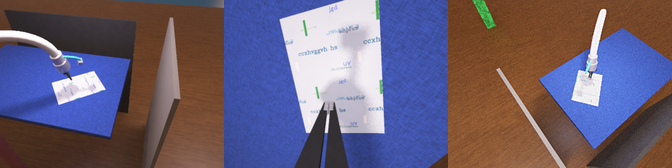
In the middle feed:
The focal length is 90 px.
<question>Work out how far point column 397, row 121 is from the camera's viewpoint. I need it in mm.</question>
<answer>201 mm</answer>
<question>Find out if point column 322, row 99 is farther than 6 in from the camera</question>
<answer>Yes</answer>
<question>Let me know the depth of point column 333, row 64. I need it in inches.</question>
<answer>8 in</answer>
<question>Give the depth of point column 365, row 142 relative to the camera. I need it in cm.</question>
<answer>23 cm</answer>
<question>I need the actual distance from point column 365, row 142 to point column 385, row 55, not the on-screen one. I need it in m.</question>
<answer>0.22 m</answer>
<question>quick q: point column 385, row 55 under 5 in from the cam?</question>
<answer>No</answer>
